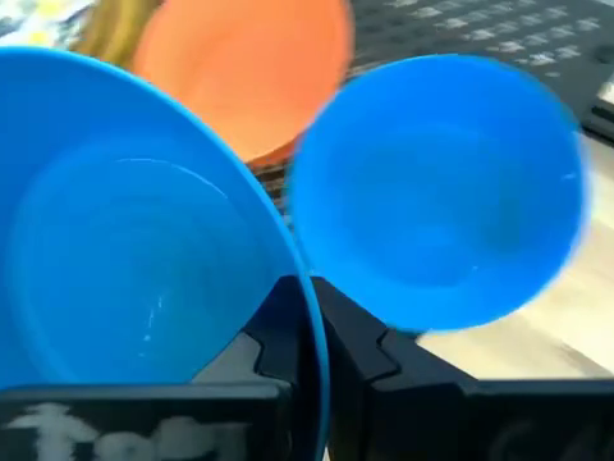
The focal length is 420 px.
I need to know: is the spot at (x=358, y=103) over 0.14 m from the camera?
yes
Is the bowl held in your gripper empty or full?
Empty
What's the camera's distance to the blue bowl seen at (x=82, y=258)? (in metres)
about 0.132 m
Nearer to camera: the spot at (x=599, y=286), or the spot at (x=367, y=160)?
the spot at (x=367, y=160)
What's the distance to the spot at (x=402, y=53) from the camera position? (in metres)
about 0.241 m
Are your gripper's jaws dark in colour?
Yes, they're black
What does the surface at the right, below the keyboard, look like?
A pale, light wood-like surface
